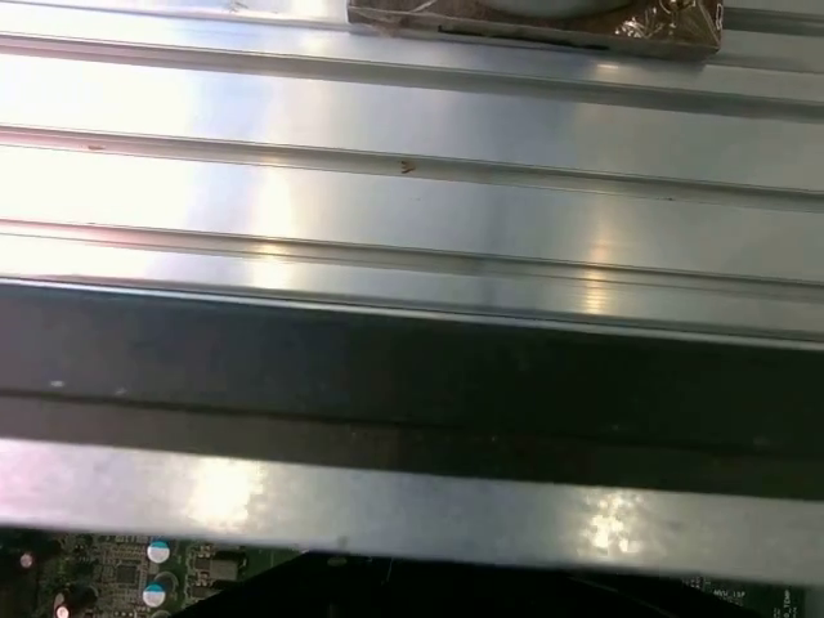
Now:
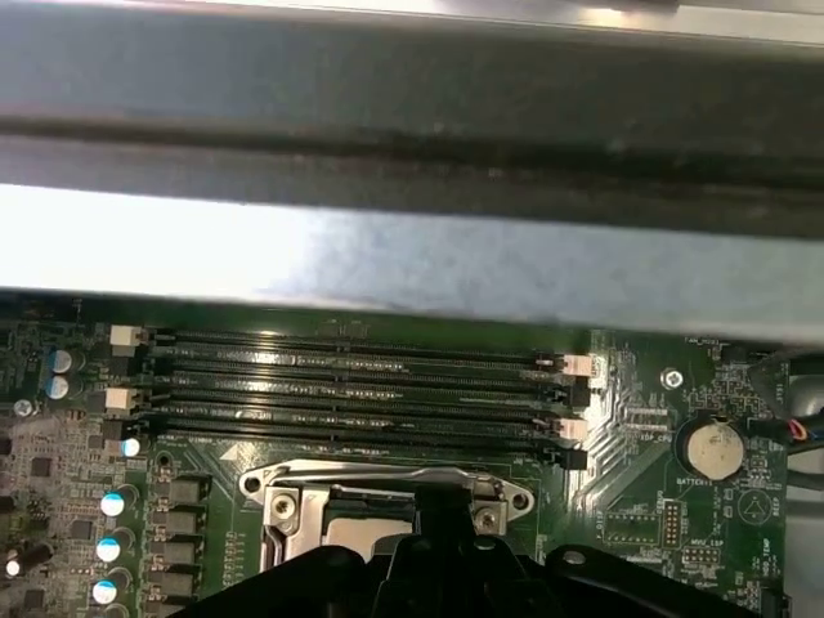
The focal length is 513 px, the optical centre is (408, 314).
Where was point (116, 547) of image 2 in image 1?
[161, 593]
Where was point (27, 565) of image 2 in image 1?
[74, 611]
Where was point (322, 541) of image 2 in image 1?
hidden
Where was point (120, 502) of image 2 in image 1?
[165, 551]
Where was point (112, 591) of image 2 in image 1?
out of view
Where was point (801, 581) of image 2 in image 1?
out of view
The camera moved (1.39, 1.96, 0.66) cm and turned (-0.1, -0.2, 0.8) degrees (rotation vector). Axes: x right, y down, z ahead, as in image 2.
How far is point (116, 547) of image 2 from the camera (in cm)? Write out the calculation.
In image 1: (161, 593)
Lens distortion: small
Corrected for the turn = (161, 593) rotated by (0.1, 0.2, -0.8) degrees = (167, 595)
Shift in x = 167 − 116 = 51 px
Pixels from centre = 167 − 408 = -241 px
Depth = (focal length × move right − pixels from centre × move ahead) / shift = (513 × 1.39 − (-241) × 0.66) / 51 = (713.07 − (-159.06)) / 51 = 872.13 / 51 = 17.1 cm
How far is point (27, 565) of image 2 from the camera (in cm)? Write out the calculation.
In image 1: (74, 611)
Lens distortion: small
Corrected for the turn = (74, 611) rotated by (0.1, 0.2, -0.8) degrees = (81, 614)
Shift in x = 81 − 27 = 54 px
Pixels from centre = 81 − 408 = -327 px
Depth = (focal length × move right − pixels from centre × move ahead) / shift = (513 × 1.39 − (-327) × 0.66) / 54 = (713.07 − (-215.82)) / 54 = 928.89 / 54 = 17.2 cm
